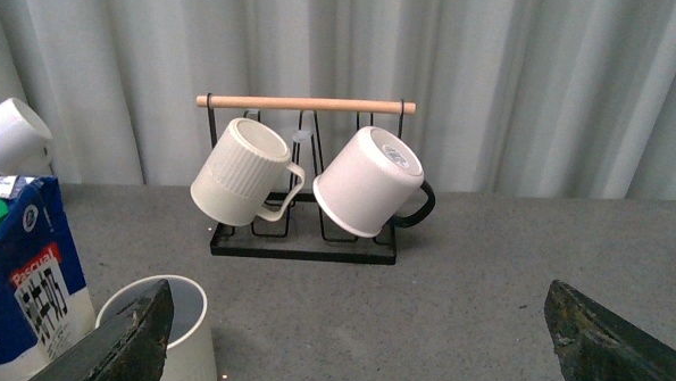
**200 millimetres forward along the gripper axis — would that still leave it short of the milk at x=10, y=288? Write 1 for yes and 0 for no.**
0

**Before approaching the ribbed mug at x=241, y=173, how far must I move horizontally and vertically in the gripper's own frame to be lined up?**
left by 84 millimetres and down by 151 millimetres

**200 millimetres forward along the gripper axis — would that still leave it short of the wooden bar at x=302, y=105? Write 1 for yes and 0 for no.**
1

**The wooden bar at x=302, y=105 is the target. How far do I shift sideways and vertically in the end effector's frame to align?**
left by 22 millimetres and down by 105 millimetres

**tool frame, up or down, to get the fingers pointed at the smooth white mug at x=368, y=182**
down

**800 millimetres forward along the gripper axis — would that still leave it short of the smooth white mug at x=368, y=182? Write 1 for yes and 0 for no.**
0

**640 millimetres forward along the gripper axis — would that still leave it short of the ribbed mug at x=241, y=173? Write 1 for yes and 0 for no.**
0

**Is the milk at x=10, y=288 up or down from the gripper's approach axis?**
down

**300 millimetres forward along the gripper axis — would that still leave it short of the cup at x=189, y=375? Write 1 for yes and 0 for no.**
0

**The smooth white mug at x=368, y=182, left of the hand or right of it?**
right

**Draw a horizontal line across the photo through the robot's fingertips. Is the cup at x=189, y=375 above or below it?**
below

